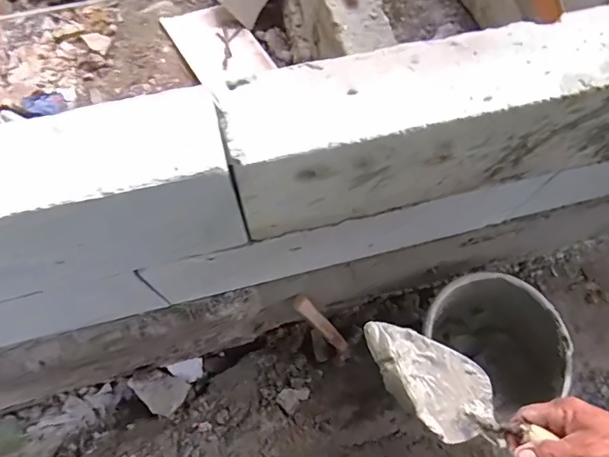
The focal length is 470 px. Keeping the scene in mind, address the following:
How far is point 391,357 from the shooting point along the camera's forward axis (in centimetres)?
49.0

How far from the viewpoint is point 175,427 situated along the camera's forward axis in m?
1.05

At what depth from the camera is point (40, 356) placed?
75.4 cm

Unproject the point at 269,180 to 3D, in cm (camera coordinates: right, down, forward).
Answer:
(-3.5, -4.7, 46.2)

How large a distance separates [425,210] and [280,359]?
50.6 centimetres

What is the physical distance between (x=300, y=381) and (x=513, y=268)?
597 millimetres

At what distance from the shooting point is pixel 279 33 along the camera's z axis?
1.47 m

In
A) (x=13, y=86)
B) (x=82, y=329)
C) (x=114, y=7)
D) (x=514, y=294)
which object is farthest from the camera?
(x=114, y=7)

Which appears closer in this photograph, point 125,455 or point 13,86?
point 125,455

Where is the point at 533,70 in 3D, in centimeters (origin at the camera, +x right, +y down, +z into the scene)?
(22.6, -15.6, 46.0)

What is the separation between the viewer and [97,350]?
2.476 ft

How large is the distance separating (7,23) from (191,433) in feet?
4.31

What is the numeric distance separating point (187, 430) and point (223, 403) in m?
0.10

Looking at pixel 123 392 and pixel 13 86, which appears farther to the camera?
pixel 13 86

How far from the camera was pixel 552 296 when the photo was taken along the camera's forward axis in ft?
3.91

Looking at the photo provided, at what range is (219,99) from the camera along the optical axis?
1.466 feet

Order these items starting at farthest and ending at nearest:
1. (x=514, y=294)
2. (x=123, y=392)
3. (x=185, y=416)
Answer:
1. (x=123, y=392)
2. (x=185, y=416)
3. (x=514, y=294)

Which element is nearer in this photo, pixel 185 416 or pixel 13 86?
pixel 185 416

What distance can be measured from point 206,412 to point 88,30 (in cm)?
117.2

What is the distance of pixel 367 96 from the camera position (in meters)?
0.45

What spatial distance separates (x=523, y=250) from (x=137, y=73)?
1.15 m

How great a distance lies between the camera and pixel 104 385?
1.18 meters

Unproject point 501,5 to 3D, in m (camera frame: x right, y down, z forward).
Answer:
(0.499, -0.564, 1.182)
